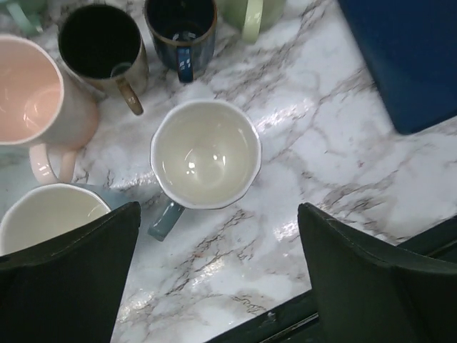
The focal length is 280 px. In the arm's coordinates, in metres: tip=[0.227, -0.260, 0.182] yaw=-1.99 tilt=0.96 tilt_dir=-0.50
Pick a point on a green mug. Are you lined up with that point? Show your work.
Green mug: pixel (24, 11)
Spot straight below the gripper: (213, 207)
Offset right in the picture ≈ -0.178 m
Offset up in the picture ≈ 0.186 m
Picture right, in the arm's axes = (cos(yaw), sin(yaw)) = (cos(-1.99), sin(-1.99)) = (-0.407, -0.913)
Picture up, in the arm's axes = (-sin(yaw), cos(yaw)) = (0.913, -0.407)
Move = offset right * picture right + offset up * picture up = -0.178 * (-0.407, -0.913) + 0.186 * (0.913, -0.407) = (0.242, 0.087) m
Goal = tip + move = (0.227, -0.260) + (0.242, 0.087) = (0.469, -0.173) m
Length of the move = sqrt(0.242^2 + 0.087^2) = 0.257 m
Lined up (within 0.02 m)? 0.257 >= 0.02, so no
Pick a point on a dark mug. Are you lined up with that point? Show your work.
Dark mug: pixel (181, 25)
Spot straight below the gripper: (213, 207)
Offset right in the picture ≈ -0.031 m
Offset up in the picture ≈ 0.192 m
Picture right, in the arm's axes = (cos(yaw), sin(yaw)) = (cos(-1.99), sin(-1.99)) = (-0.407, -0.913)
Picture up, in the arm's axes = (-sin(yaw), cos(yaw)) = (0.913, -0.407)
Move = offset right * picture right + offset up * picture up = -0.031 * (-0.407, -0.913) + 0.192 * (0.913, -0.407) = (0.188, -0.050) m
Goal = tip + move = (0.227, -0.260) + (0.188, -0.050) = (0.415, -0.310) m
Length of the move = sqrt(0.188^2 + (-0.050)^2) = 0.195 m
Lined up (within 0.02 m)? 0.195 >= 0.02, so no
